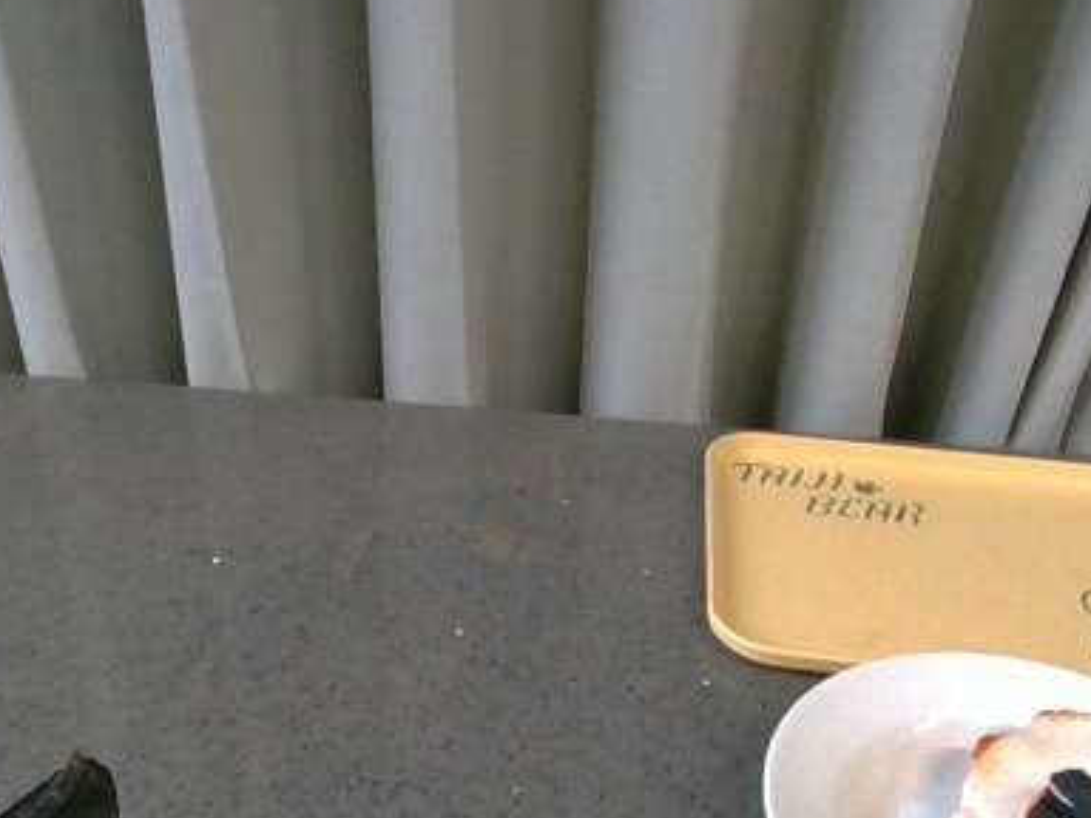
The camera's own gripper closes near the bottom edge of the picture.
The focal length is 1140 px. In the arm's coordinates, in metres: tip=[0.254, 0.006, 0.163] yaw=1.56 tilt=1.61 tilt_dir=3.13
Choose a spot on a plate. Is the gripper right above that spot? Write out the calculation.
Plate: at (873, 816)
Where the gripper would land: below the picture
Error right in the picture ≈ 0.153 m
Error up in the picture ≈ 0.250 m
Picture right, in the arm's axes = (cos(yaw), sin(yaw)) = (cos(1.56), sin(1.56)) = (0.011, 1.000)
Picture up, in the arm's axes = (-sin(yaw), cos(yaw)) = (-1.000, 0.011)
Move = error right * picture right + error up * picture up = 0.153 * (0.011, 1.000) + 0.250 * (-1.000, 0.011) = (-0.248, 0.156) m
New position = tip + move = (0.254, 0.006) + (-0.248, 0.156) = (0.006, 0.162) m
Distance to move = sqrt((-0.248)^2 + 0.156^2) = 0.293 m
Lined up (within 0.02 m)? 0.293 >= 0.02, so no
